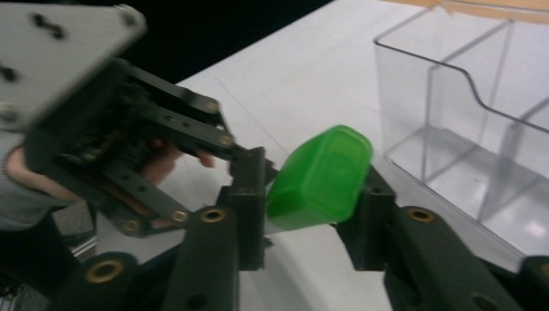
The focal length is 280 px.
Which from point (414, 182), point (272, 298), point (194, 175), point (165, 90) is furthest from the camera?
point (194, 175)

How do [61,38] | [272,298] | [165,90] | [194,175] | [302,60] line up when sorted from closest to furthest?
[61,38] < [165,90] < [272,298] < [194,175] < [302,60]

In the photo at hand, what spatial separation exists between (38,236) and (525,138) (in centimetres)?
46.9

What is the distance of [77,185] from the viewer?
136 mm

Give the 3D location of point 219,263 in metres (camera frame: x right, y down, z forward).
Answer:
(-0.011, 0.021, 0.056)

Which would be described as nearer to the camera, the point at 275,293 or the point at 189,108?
the point at 189,108

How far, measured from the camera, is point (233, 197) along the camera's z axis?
0.253ft

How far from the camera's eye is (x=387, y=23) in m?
0.402

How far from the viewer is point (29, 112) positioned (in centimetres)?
9.2

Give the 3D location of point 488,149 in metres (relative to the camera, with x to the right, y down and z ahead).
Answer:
(0.106, -0.003, 0.137)

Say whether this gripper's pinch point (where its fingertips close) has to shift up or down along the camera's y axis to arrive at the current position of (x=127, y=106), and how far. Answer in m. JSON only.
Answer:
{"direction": "up", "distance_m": 0.033}

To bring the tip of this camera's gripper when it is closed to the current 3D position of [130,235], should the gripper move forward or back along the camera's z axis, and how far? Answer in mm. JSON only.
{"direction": "forward", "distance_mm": 23}

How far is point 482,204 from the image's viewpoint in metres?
0.168

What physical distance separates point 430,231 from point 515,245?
14.1 cm

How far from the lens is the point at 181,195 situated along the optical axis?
0.284 m

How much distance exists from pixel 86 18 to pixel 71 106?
40mm

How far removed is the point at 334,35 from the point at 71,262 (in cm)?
50.7

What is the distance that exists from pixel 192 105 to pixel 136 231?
0.233 feet

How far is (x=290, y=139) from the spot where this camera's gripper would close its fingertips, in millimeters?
182

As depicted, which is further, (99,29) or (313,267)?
(313,267)

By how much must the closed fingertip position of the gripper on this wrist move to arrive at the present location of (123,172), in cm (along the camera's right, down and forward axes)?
(-8.4, 0.0, 2.8)

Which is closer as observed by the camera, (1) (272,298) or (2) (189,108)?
(2) (189,108)

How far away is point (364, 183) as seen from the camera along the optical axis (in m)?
0.081

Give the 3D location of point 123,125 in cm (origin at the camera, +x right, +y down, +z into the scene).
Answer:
(-7.7, -1.6, 14.3)

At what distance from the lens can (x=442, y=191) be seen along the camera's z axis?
0.639ft

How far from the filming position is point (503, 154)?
0.423 ft

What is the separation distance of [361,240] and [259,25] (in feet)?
2.805
